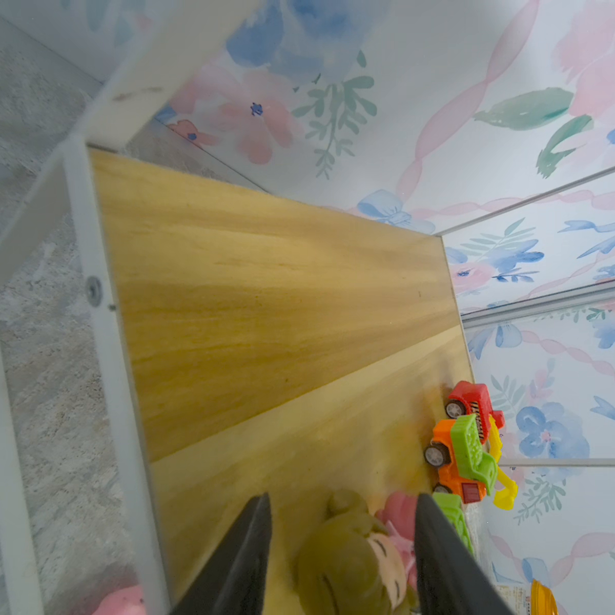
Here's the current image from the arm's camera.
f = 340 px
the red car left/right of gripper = right
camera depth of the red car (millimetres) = 244
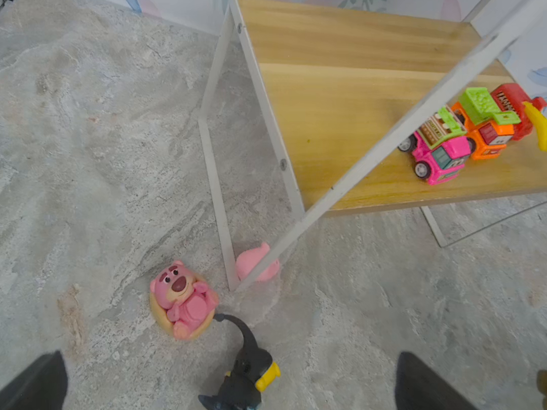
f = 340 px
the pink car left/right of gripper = right
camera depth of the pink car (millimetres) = 233
